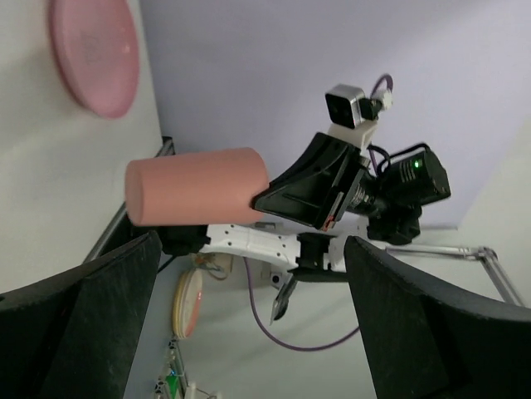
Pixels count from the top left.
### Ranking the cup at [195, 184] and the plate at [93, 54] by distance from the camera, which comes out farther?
the plate

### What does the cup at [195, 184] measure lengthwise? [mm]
138 mm

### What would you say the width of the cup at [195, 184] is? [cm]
7.2 cm

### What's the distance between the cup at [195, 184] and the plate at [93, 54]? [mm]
307 mm

